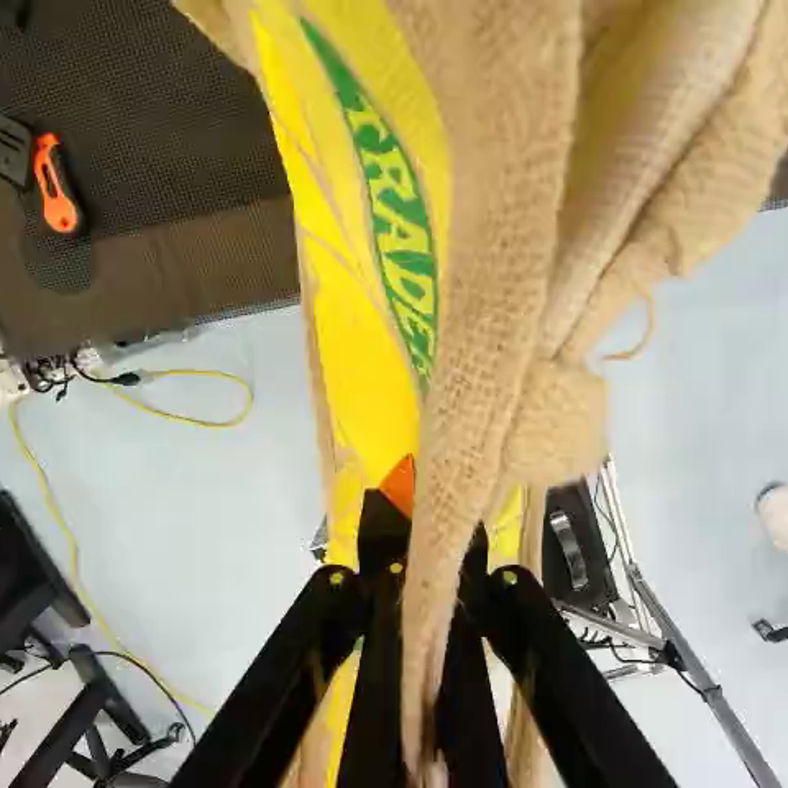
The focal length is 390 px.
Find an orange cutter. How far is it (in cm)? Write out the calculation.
Pixel: (56, 186)
Edges: (38, 139), (69, 234)
Size in the image = sqrt((69 - 38)^2 + (234 - 139)^2) = 100 px
Actual size: about 10.4 cm
Distance = focal length * actual size / size in the image = 390 * 10.4 / 100 = 40.6 cm
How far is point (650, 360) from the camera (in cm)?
115.3
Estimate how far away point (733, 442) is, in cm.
123.4
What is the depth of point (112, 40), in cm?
38.8
